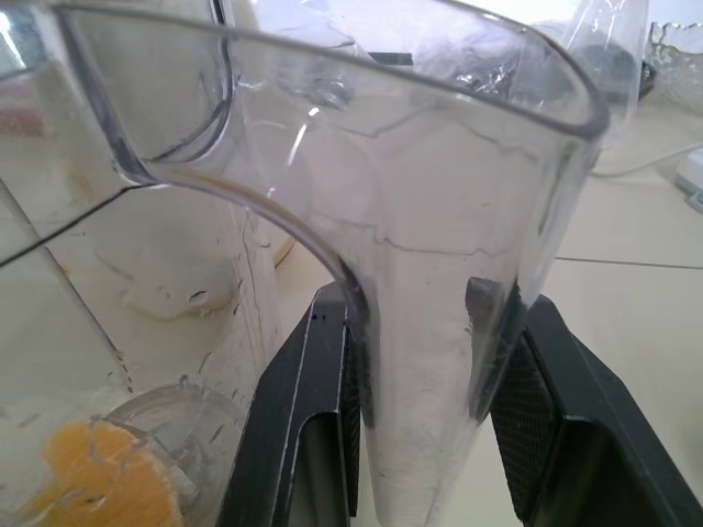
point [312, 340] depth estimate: 6.9 centimetres.
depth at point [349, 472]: 6.6 centimetres.
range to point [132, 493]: 10.5 centimetres.
